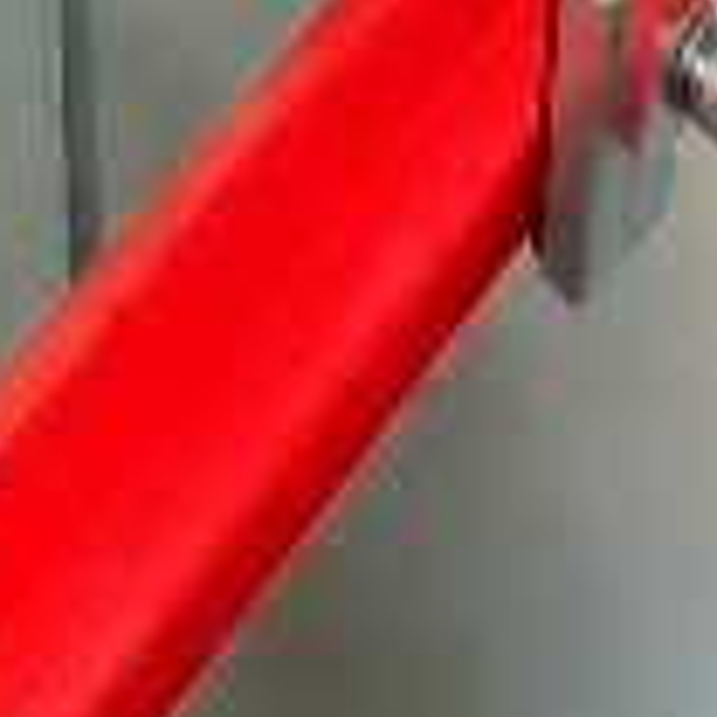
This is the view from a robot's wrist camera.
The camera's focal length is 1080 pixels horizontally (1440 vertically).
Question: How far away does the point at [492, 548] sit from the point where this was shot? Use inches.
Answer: It's roughly 8.6 in from the lens.

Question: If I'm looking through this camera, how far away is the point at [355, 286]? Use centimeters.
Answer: Depth: 13.0 cm.

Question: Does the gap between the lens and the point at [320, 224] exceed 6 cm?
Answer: yes

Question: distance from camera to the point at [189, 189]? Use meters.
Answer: About 0.126 m from the camera.

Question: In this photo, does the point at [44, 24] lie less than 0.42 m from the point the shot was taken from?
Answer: yes

